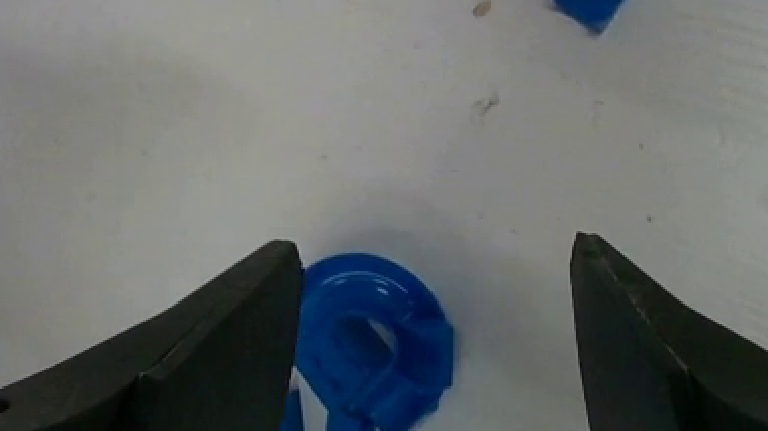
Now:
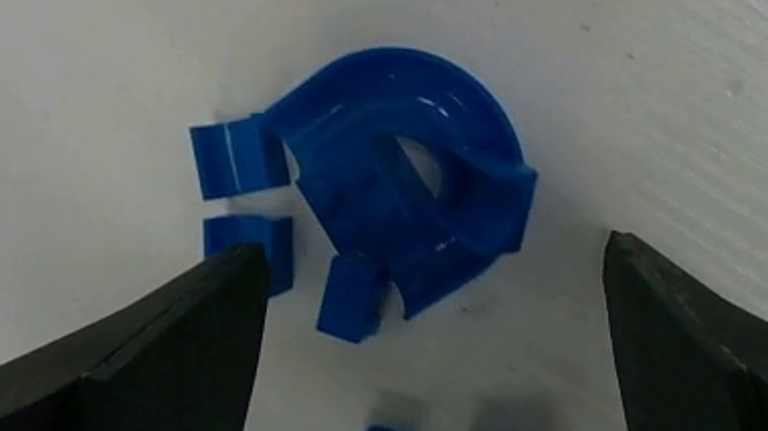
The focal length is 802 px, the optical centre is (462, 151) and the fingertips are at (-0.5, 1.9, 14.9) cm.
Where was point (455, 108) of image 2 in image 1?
[394, 289]
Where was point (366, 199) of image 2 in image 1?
[345, 366]
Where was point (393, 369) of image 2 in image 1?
out of view
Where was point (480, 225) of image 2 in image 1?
[418, 371]
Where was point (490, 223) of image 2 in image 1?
[427, 369]
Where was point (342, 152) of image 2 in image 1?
[319, 333]
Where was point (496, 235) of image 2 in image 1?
[434, 377]
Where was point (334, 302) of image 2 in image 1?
out of view
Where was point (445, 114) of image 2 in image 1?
[382, 294]
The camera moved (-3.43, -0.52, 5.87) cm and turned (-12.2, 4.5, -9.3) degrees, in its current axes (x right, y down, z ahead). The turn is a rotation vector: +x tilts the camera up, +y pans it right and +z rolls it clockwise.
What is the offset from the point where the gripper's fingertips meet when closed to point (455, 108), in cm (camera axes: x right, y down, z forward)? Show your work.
In image 1: (394, 289)
Lens distortion: small
With the camera's turn undone = (394, 289) rotated by (12.2, -4.5, 9.3) degrees = (324, 100)
Parallax in x = 324 − 455 = -131 px
Pixels from centre = 324 − 462 = -138 px
Depth = (focal length × move right − pixels from centre × move ahead) / parallax = (802 × (-3.43) − (-138) × 5.87) / (-131) = (-2750.86 − (-810.06)) / (-131) = -1940.8 / (-131) = 14.8 cm
Right of the camera = (x − centre x) × depth / focal length = (455 − 462) × 14.8 / 802 = -0.1 cm
Down from the camera = (y − centre y) × depth / focal length = (108 − 151) × 14.8 / 802 = -0.8 cm
Offset = (right, down, depth) − fingertips = (-0.1, -0.8, 14.8) − (-0.5, 1.9, 14.9) = (0.4, -2.7, -0.1) cm
Between the fingers? no
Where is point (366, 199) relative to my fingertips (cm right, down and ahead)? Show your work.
In image 1: (345, 366)
Lens distortion: small
With the camera's turn undone = (345, 366) rotated by (12.2, -4.5, 9.3) degrees = (265, 167)
Parallax in x = 265 − 366 = -101 px
Pixels from centre = 265 − 462 = -197 px
Depth = (focal length × move right − pixels from centre × move ahead) / parallax = (802 × (-3.43) − (-197) × 5.87) / (-101) = (-2750.86 − (-1156.39)) / (-101) = -1594.47 / (-101) = 15.8 cm
Right of the camera = (x − centre x) × depth / focal length = (366 − 462) × 15.8 / 802 = -1.9 cm
Down from the camera = (y − centre y) × depth / focal length = (199 − 151) × 15.8 / 802 = 0.9 cm
Offset = (right, down, depth) − fingertips = (-1.9, 0.9, 15.8) − (-0.5, 1.9, 14.9) = (-1.4, -1.0, 0.9) cm
Between the fingers? maybe
